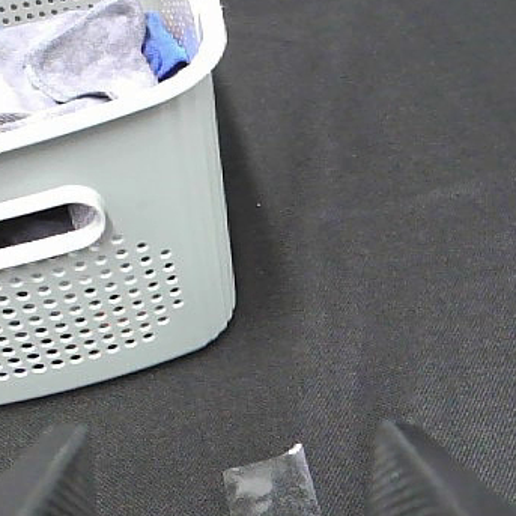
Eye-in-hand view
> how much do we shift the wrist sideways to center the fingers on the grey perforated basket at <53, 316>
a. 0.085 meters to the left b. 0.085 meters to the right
a.
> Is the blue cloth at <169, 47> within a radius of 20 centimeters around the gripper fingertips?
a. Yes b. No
b.
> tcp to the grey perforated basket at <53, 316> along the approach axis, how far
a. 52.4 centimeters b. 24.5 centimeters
b.
